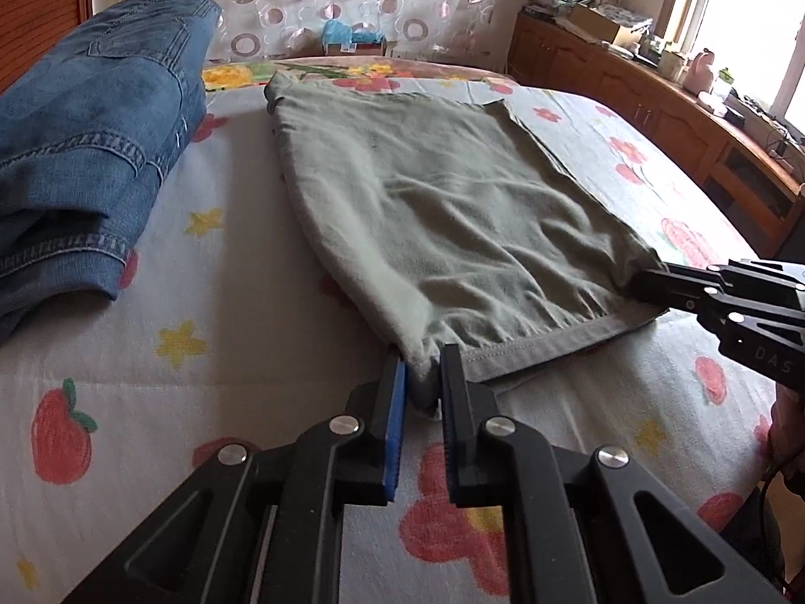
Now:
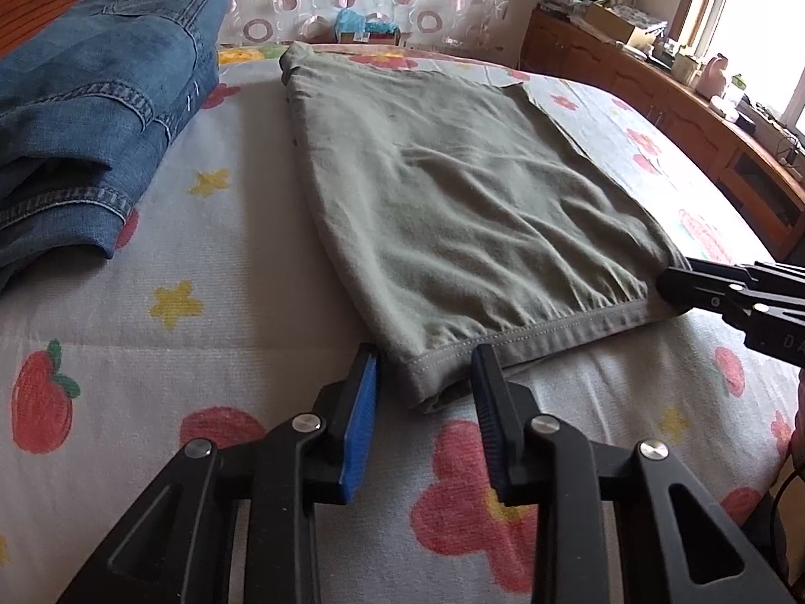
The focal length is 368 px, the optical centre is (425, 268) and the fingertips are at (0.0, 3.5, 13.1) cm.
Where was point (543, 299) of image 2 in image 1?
[521, 318]
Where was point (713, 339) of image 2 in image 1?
[693, 350]
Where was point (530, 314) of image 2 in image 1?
[508, 332]
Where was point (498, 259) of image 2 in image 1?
[476, 285]
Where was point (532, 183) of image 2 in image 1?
[512, 206]
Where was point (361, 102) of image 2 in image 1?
[344, 134]
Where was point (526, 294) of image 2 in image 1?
[505, 314]
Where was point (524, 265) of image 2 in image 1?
[502, 291]
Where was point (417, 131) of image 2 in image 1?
[399, 160]
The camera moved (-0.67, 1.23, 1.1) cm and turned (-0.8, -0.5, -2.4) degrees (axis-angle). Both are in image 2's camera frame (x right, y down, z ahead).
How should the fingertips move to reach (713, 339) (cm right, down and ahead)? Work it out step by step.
Same point in image 1: (693, 350)
Lens distortion: too large to triangulate
Depth by eye ≈ 16.4 cm
Right of the camera ≈ 16.9 cm
Down from the camera ≈ 4.2 cm
From the fingertips = (right, down, depth) - fingertips = (16.9, 4.2, 16.4) - (0.0, 3.5, 13.1) = (16.9, 0.7, 3.3) cm
Between the fingers? no
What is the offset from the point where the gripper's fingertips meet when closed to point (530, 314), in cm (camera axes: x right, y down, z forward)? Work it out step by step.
Same point in image 1: (508, 332)
Lens distortion: too large to triangulate
Depth by eye ≈ 13.8 cm
Right of the camera ≈ 4.1 cm
Down from the camera ≈ 1.8 cm
From the fingertips = (right, down, depth) - fingertips = (4.1, 1.8, 13.8) - (0.0, 3.5, 13.1) = (4.1, -1.7, 0.7) cm
Between the fingers? maybe
